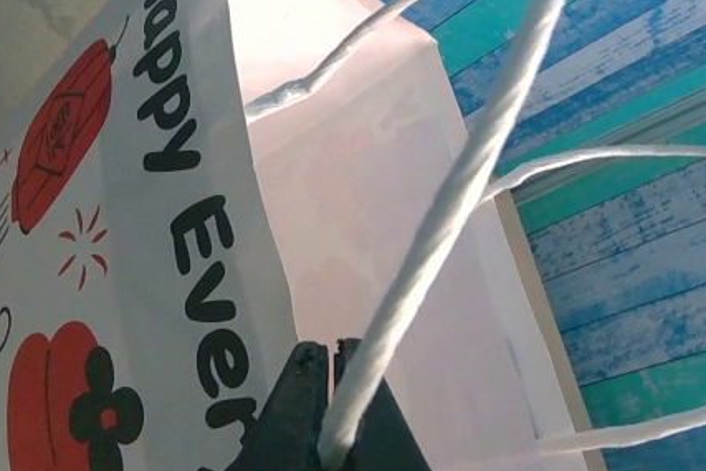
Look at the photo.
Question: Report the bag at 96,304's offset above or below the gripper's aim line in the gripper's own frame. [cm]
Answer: 3.0 centimeters down.

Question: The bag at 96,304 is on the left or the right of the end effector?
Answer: Left.

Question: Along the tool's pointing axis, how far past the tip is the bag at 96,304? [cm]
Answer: 5.0 centimeters.

